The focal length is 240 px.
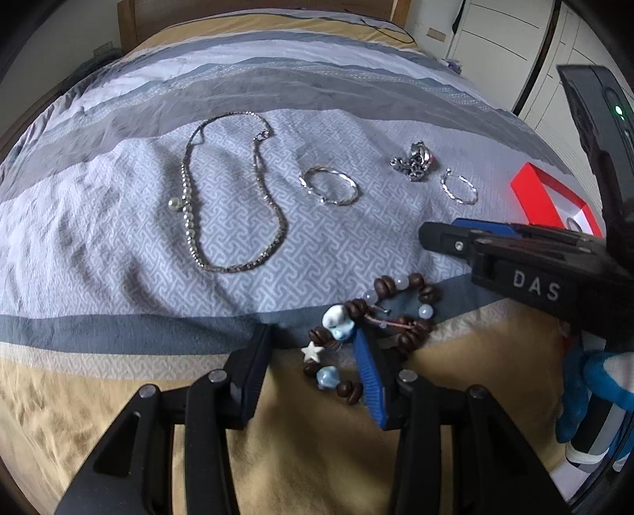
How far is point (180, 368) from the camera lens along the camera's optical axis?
8.8 centimetres

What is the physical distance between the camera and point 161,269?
10.9 centimetres

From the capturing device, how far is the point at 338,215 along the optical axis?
0.456 feet

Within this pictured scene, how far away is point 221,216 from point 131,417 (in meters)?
0.110

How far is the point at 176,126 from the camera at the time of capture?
0.179m

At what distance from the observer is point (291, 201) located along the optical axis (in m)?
0.139

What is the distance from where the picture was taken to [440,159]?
19.5 cm

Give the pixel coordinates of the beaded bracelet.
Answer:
[377, 325]

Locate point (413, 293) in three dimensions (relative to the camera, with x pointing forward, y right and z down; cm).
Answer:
(11.6, 5.1, 1.4)

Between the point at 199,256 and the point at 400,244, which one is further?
the point at 400,244

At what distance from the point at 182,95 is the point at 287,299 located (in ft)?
1.015

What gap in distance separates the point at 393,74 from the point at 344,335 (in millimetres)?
491

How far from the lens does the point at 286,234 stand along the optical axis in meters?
0.127

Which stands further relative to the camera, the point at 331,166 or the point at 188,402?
the point at 331,166

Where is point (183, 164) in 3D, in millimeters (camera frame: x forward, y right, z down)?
(148, -95, -74)

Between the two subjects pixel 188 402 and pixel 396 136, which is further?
pixel 396 136

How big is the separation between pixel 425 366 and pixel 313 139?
7.00 inches

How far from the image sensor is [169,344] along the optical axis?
9.2 centimetres
